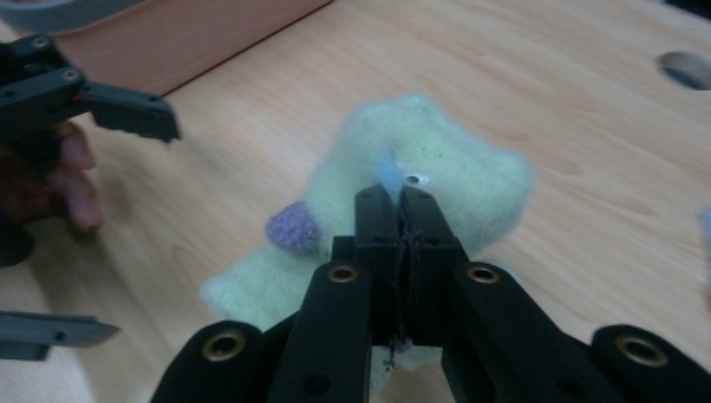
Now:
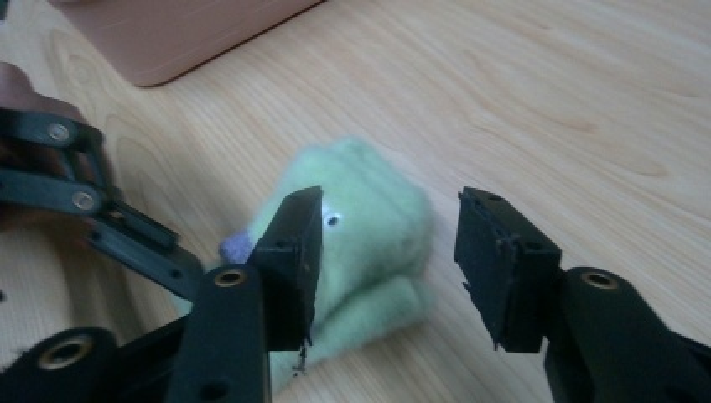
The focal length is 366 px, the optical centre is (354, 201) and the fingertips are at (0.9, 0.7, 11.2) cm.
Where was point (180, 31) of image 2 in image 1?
[158, 59]
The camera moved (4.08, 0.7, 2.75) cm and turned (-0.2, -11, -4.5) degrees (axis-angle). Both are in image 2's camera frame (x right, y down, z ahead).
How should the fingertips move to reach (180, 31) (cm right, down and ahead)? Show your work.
In image 1: (158, 59)
Lens distortion: small
With the camera's turn undone = (158, 59) rotated by (0.2, 11, 4.5) degrees = (251, 57)
Parallax in x = 251 - 180 = 71 px
Pixels from centre = 251 - 354 = -103 px
Depth = (focal length × move right - pixels from centre × move ahead) / parallax = (366 × 4.08 - (-103) × 2.75) / 71 = (1493.28 - (-283.25)) / 71 = 1776.53 / 71 = 25.0 cm
Right of the camera ≈ -12.0 cm
Down from the camera ≈ -11.7 cm
Offset = (right, down, depth) - fingertips = (-12.0, -11.7, 25.0) - (0.9, 0.7, 11.2) = (-12.9, -12.4, 13.8) cm
Would the fingertips close on that exact spot? no
